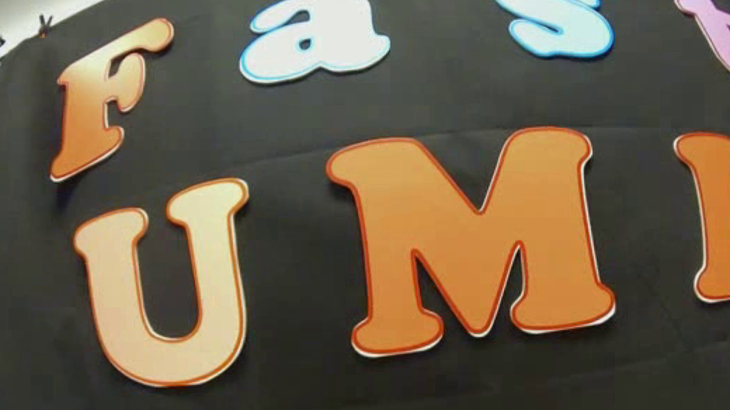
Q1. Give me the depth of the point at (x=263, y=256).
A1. 62.7cm

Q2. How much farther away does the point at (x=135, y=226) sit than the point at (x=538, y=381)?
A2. 10.9cm

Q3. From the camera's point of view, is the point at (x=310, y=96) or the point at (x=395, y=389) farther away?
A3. The point at (x=310, y=96)

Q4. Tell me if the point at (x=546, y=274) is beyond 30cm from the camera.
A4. Yes

